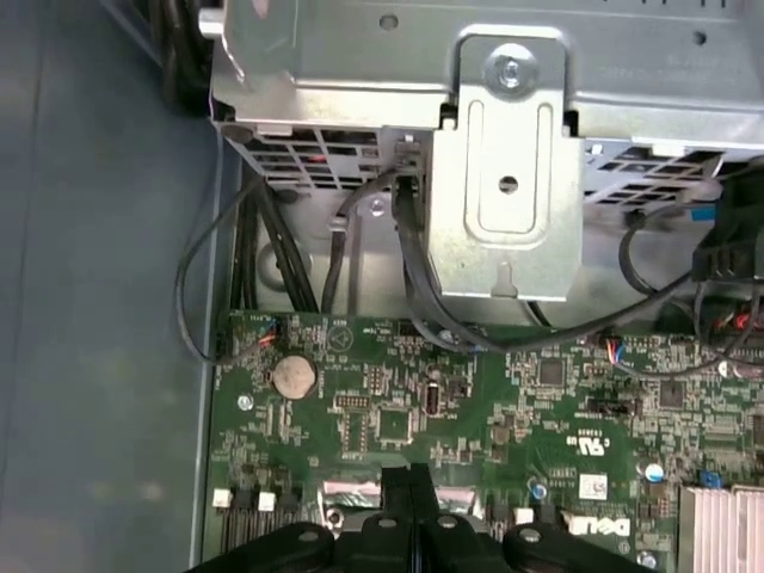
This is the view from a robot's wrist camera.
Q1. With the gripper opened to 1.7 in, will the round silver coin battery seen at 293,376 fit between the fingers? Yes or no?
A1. Yes

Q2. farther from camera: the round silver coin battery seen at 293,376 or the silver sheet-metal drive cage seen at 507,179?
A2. The round silver coin battery

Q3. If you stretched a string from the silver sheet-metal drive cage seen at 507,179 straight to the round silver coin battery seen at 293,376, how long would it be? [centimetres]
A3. 13.2 cm

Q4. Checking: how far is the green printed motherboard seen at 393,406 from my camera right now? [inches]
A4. 8.9 in

